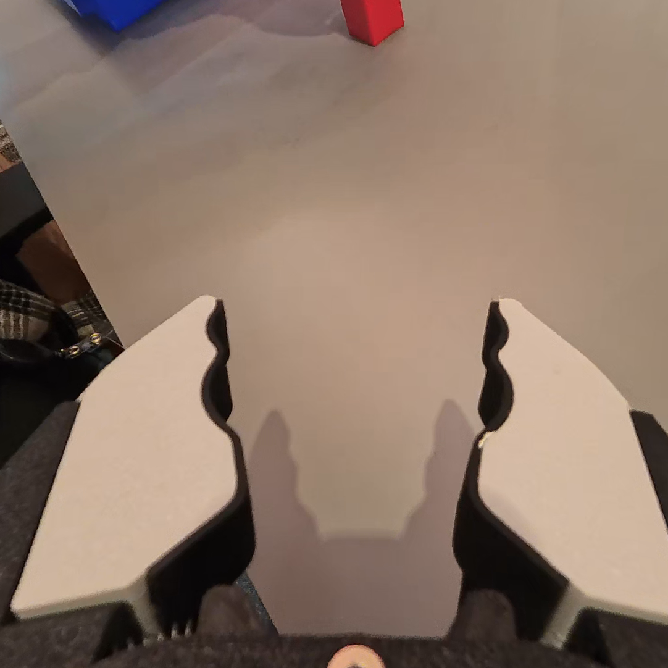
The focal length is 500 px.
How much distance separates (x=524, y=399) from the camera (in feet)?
0.294

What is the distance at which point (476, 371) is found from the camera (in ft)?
0.759

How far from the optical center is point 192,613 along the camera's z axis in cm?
7.0

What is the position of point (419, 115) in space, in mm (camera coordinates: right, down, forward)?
(58, -144, 325)

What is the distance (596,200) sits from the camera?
257 mm

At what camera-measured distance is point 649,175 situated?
0.838ft

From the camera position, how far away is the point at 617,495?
7.1 centimetres

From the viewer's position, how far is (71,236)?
1.189ft

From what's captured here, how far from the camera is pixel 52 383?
1.192 feet

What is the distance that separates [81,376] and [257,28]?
322mm

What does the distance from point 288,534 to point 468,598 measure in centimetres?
17.4

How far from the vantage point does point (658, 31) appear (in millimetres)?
303

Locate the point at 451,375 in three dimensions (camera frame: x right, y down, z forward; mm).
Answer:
(57, 20, 234)

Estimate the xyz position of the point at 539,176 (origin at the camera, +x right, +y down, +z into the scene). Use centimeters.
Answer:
(11.7, -8.9, 27.5)
